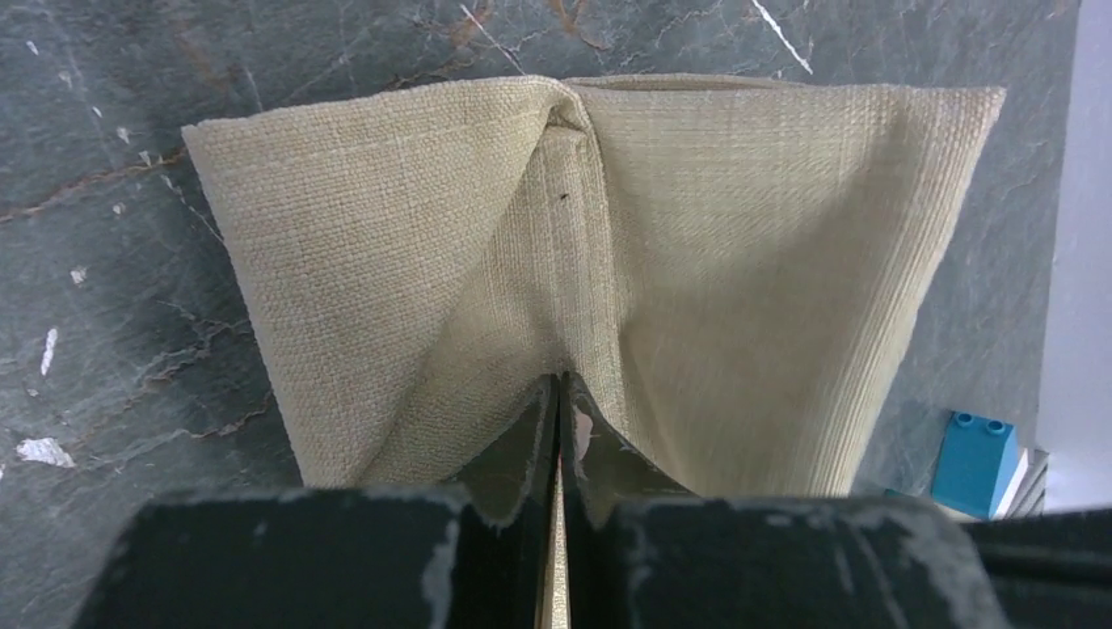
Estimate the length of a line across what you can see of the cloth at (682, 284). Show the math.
True span ≈ 12.6 cm
Edge pixels: (237, 274), (926, 290)
Apparent span = sqrt((926 - 237)^2 + (290 - 274)^2) = 689 px
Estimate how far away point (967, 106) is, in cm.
9.6
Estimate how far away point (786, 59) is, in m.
0.200
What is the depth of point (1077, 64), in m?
0.408
